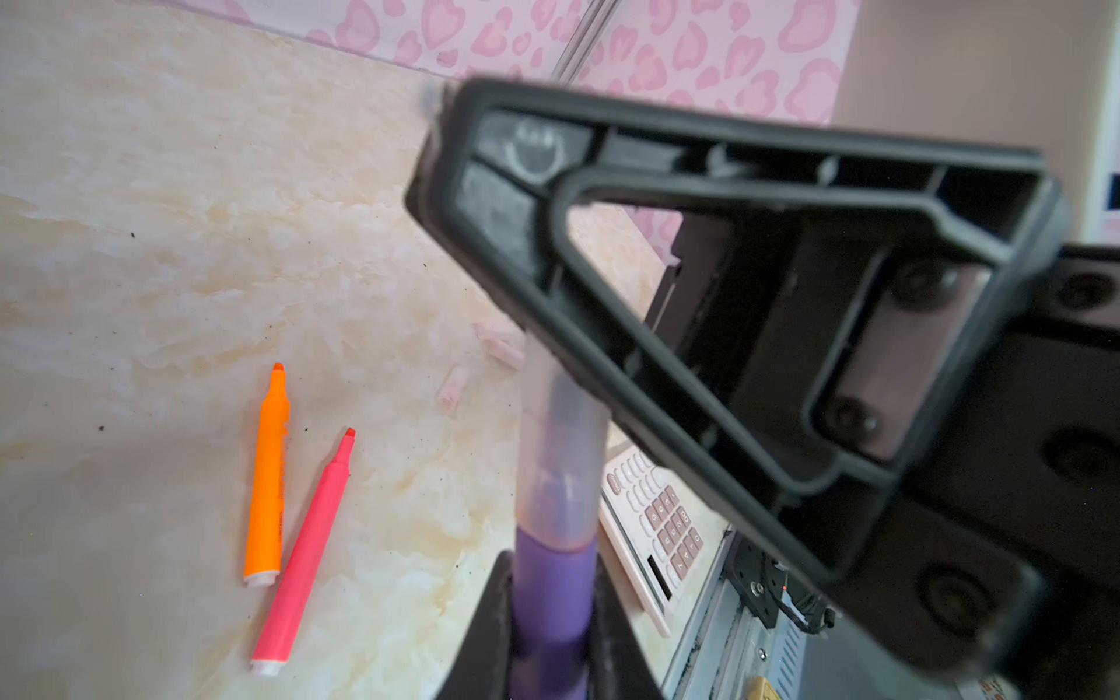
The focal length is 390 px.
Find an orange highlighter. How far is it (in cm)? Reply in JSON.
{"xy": [266, 511], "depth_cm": 21.2}
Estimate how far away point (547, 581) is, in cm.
6.5
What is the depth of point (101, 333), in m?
0.221
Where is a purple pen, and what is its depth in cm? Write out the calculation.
Location: (538, 650)
Edges: (516, 517), (597, 521)
Size in the image = sqrt((597 - 516)^2 + (521 - 517)^2) = 81 px
Actual size ≈ 1.4 cm
Depth = focal length * actual size / size in the image = 390 * 1.4 / 81 = 6.7 cm
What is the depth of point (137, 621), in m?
0.177
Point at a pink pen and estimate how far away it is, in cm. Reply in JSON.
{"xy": [282, 625], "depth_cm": 19.5}
